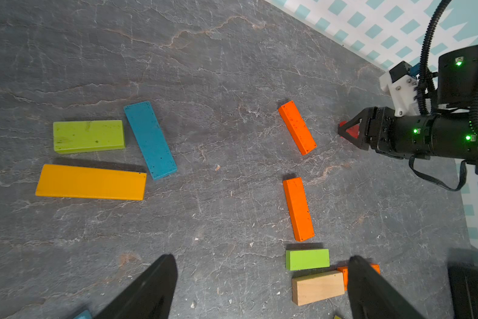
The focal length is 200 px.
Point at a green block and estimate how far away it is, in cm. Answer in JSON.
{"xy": [82, 136], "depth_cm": 21.6}
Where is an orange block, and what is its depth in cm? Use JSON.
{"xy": [288, 111], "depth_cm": 35.3}
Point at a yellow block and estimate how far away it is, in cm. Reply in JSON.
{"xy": [64, 182], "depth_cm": 20.1}
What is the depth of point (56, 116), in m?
0.222
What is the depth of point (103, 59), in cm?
25.5
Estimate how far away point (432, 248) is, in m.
0.471
